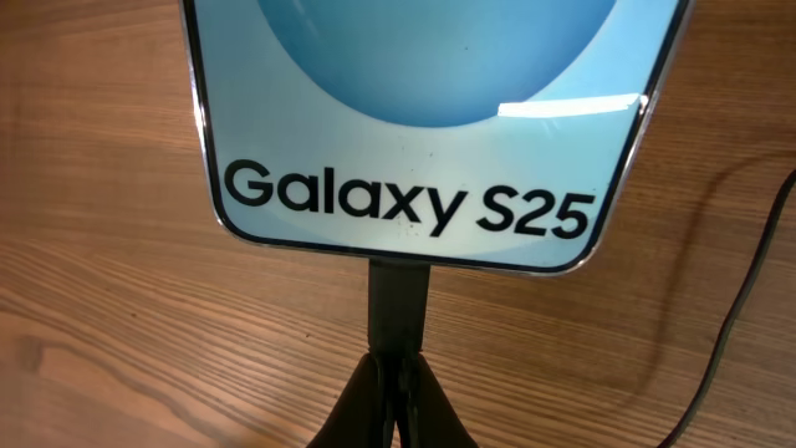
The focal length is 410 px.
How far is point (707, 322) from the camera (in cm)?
24.1
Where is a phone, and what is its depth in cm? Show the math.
Location: (421, 125)
Endpoints: (200, 137), (639, 137)
Size in the image = 639 - 200 = 439 px
True size: about 6.7 cm
Depth = focal length * true size / size in the image = 410 * 6.7 / 439 = 6.3 cm
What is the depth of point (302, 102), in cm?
6.1
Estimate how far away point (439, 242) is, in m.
0.07
